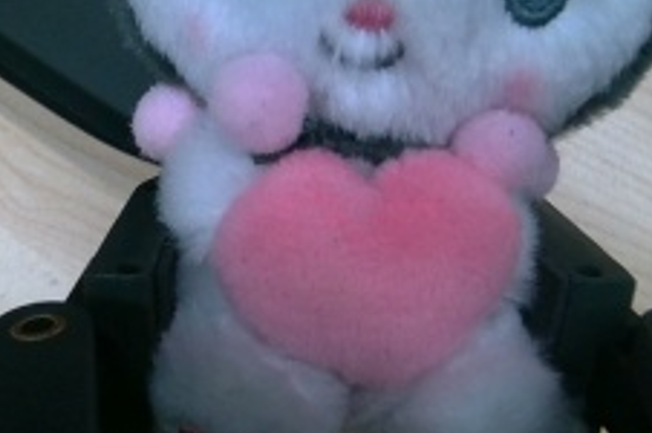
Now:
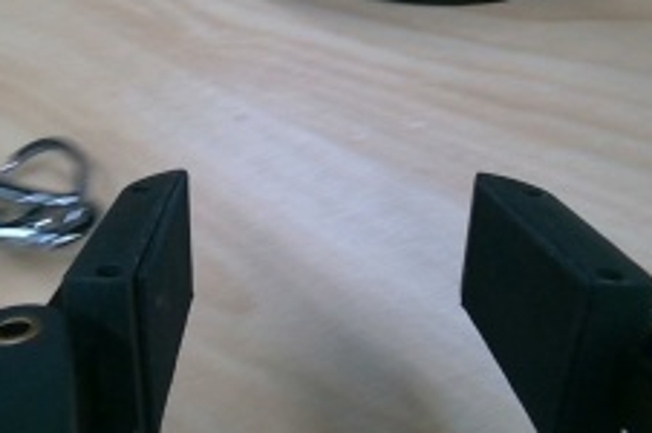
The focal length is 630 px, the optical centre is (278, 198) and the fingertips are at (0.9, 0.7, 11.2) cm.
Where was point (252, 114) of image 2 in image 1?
[62, 279]
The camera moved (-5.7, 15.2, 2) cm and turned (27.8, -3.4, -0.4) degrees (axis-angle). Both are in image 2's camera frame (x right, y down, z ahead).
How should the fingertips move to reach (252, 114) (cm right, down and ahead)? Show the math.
Same point in image 1: (62, 279)
Lens distortion: small
Without the rotation = (62, 279) rotated by (-27.8, 3.4, 0.4) degrees = (62, 633)
Shift in y = 633 - 114 = 519 px
Pixels from centre = 633 - 198 = 435 px
Depth = (focal length × move down - pixels from centre × move ahead) / shift = (630 × 15.2 - 435 × 2) / 519 = (9576 - 870) / 519 = 8706 / 519 = 16.8 cm
Right of the camera = (x - centre x) × depth / focal length = (252 - 278) × 16.8 / 630 = -0.7 cm
Down from the camera = (y - centre y) × depth / focal length = (114 - 198) × 16.8 / 630 = -2.2 cm
Offset = (right, down, depth) - fingertips = (-0.7, -2.2, 16.8) - (0.9, 0.7, 11.2) = (-1.6, -2.9, 5.6) cm
Between the fingers? no
